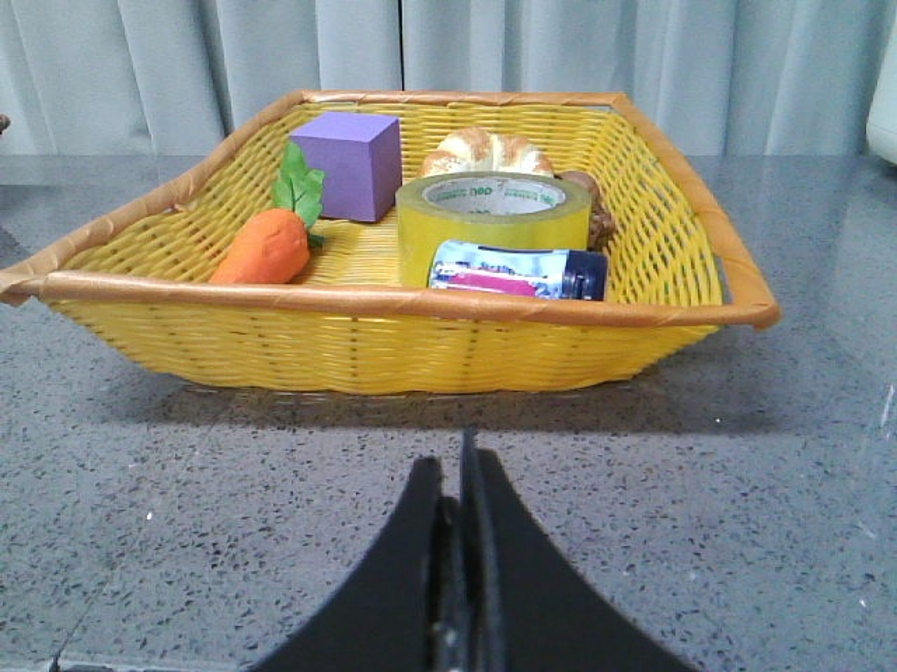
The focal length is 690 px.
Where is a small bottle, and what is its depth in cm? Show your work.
Location: (519, 270)
Opposite edges: (431, 265), (606, 278)
Size in the image = sqrt((606 - 431)^2 + (278 - 265)^2) = 175 px
True size ≈ 7.6 cm
Distance = focal length * true size / size in the image = 690 * 7.6 / 175 = 30.0 cm
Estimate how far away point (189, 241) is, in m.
0.382
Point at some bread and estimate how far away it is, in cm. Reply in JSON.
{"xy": [489, 153], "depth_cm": 49.0}
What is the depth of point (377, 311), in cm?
24.8
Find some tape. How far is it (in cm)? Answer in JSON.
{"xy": [494, 226], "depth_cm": 34.5}
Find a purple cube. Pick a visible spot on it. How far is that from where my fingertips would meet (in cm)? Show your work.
Where the fingertips would meet: pixel (461, 508), depth ≈ 11.7 cm
Purple cube: pixel (348, 164), depth ≈ 47.6 cm
Forward = object depth - fingertip depth = 47.6 - 11.7 = 35.9 cm
Right of the fingertips ≈ -6.9 cm
Down from the fingertips ≈ -13.9 cm
Distance = sqrt(forward^2 + right^2 + down^2) = sqrt(35.9^2 + (-6.9)^2 + (-13.9)^2) = 39.1 cm
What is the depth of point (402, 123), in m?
0.581
